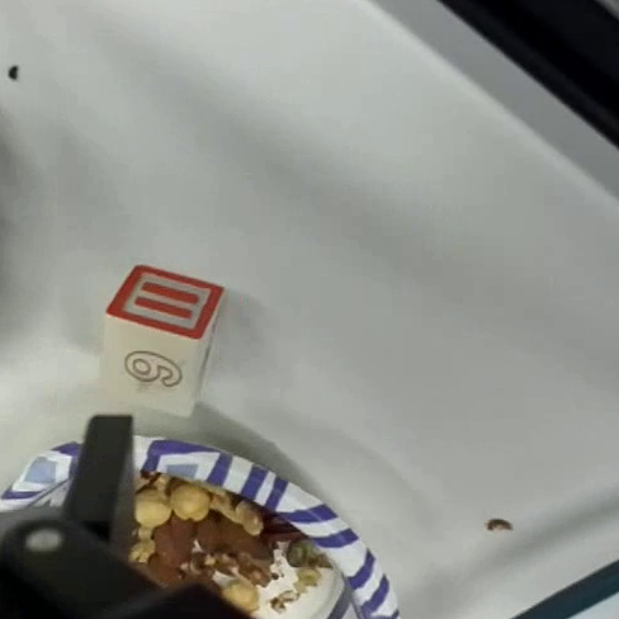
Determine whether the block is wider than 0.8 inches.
yes

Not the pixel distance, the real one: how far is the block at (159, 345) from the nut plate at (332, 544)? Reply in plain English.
Close to 3.2 inches.

